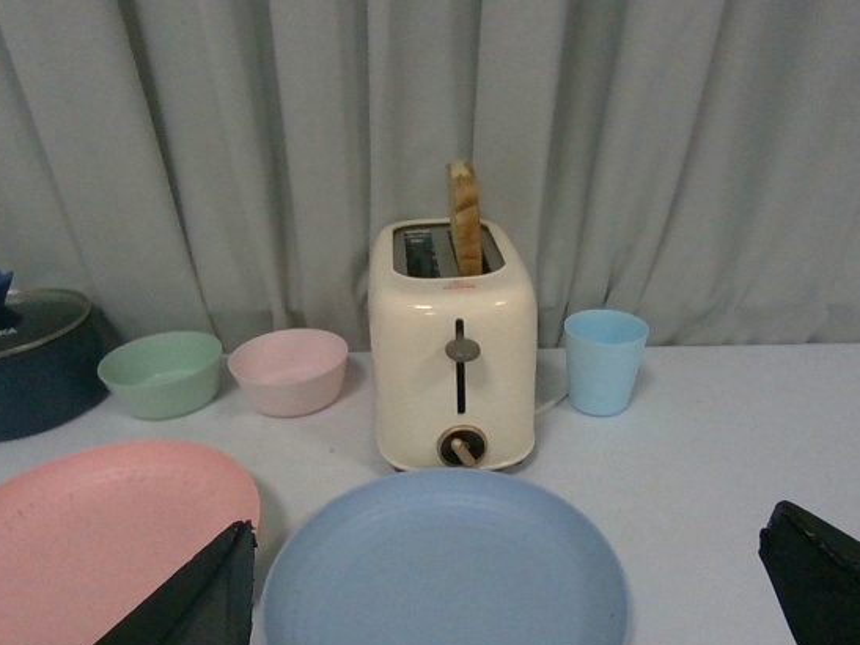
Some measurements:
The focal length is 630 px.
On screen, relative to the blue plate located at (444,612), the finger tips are higher.
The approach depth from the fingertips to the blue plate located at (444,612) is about 20 centimetres.
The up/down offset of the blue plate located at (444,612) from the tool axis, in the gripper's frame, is 26 centimetres down.
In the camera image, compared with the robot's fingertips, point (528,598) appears lower.
